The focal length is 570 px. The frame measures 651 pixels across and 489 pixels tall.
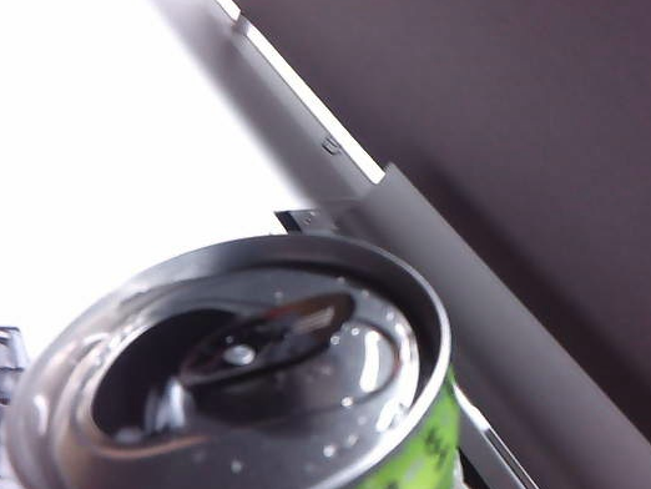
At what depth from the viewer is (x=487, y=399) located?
0.382 m

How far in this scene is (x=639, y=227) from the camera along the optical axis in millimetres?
357

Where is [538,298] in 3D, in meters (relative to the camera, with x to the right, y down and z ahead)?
(0.154, 0.039, 0.407)

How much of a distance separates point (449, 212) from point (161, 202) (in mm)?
226

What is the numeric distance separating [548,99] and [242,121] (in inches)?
10.39

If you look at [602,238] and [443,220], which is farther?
[443,220]

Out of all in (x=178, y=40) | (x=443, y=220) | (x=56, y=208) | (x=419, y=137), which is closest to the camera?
(x=56, y=208)

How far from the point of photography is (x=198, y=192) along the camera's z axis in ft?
1.347

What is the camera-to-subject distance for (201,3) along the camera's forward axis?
27.61 inches

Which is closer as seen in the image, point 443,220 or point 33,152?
point 33,152

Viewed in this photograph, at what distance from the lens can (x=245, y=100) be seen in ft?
1.825

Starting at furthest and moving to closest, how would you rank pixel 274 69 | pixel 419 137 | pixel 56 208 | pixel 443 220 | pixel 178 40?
pixel 274 69 > pixel 178 40 > pixel 419 137 > pixel 443 220 > pixel 56 208

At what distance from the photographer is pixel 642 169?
0.354 m

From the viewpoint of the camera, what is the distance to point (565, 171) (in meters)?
0.390

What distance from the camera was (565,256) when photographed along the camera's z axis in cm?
39.3

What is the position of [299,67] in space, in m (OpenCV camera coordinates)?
(-0.027, -0.185, 0.596)

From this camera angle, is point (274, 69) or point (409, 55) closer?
point (409, 55)

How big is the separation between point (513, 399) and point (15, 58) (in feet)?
1.438

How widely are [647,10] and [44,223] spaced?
382 mm

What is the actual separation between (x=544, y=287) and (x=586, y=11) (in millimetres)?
189

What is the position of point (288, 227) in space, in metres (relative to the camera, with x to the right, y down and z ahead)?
(-0.028, -0.013, 0.427)

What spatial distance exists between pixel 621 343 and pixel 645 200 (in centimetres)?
9.4

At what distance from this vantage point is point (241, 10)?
66.8cm
